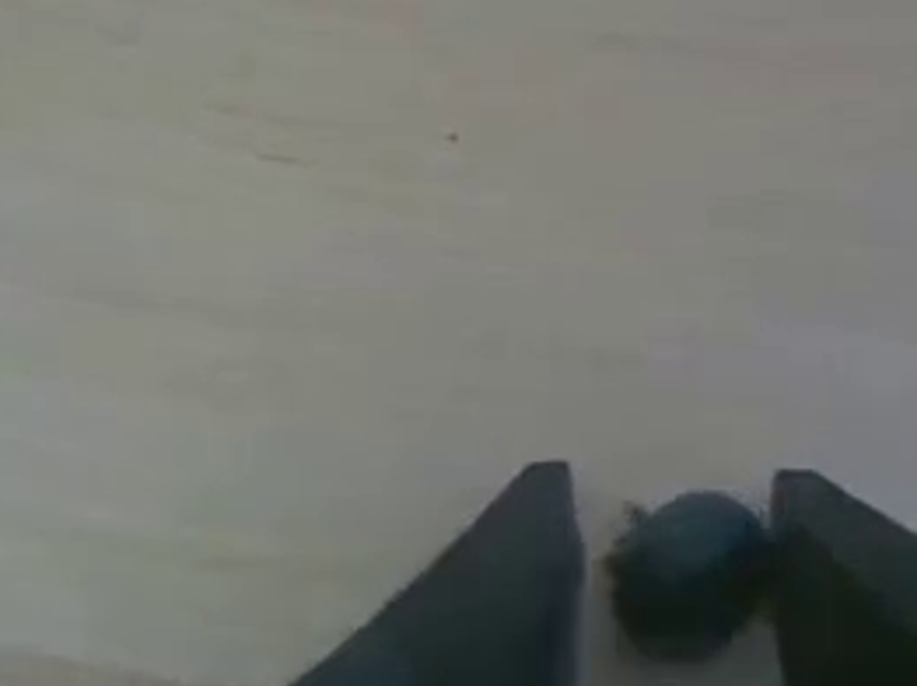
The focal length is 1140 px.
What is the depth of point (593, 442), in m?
0.10
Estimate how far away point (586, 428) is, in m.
0.10
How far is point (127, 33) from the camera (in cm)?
11.7
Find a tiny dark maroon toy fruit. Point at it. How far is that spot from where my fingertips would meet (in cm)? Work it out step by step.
Where the fingertips would meet: at (705, 527), depth ≈ 10.9 cm
Tiny dark maroon toy fruit: at (687, 565), depth ≈ 9.8 cm
Forward = object depth - fingertip depth = 9.8 - 10.9 = -1.1 cm
Right of the fingertips ≈ -0.3 cm
Down from the fingertips ≈ 0.1 cm
Total distance = √(forward² + right² + down²) = √((-1.1)² + (-0.3)² + 0.1²) = 1.1 cm
